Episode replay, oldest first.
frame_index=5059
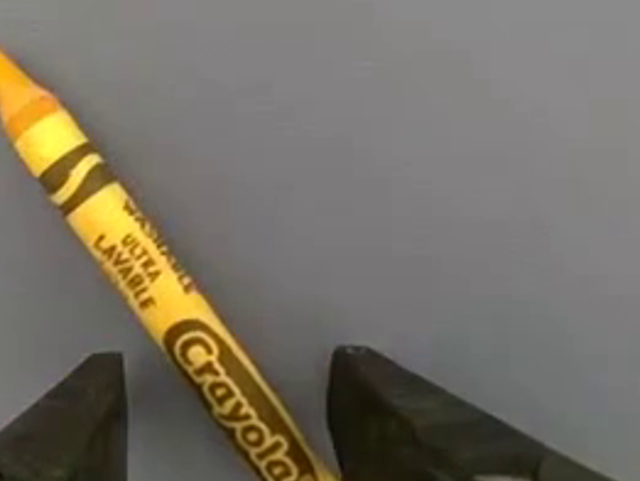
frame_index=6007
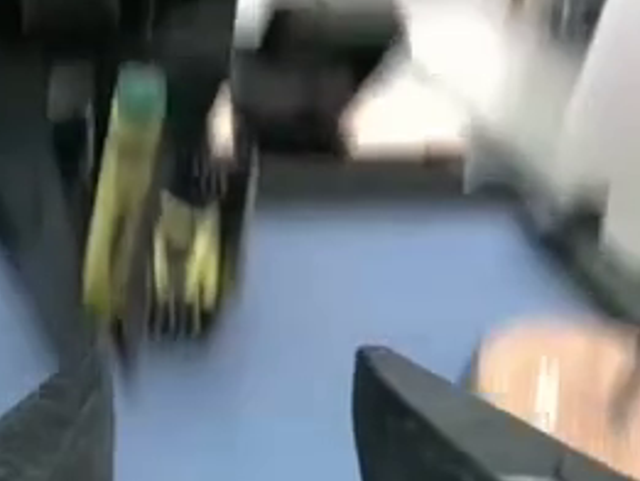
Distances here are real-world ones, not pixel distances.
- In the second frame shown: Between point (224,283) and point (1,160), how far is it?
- Roughly 327 mm.
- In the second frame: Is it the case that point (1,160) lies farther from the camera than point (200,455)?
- No
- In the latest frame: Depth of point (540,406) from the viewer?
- Depth: 462 mm.
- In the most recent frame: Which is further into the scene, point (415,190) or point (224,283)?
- Point (415,190) is deeper.
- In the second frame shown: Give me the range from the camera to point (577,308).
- Looks like 620 mm.
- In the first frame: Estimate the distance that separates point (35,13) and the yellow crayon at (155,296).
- 40 mm
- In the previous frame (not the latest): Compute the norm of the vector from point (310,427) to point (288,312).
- My estimate is 16 mm.
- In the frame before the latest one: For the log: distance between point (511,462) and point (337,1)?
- Best guess: 58 mm.
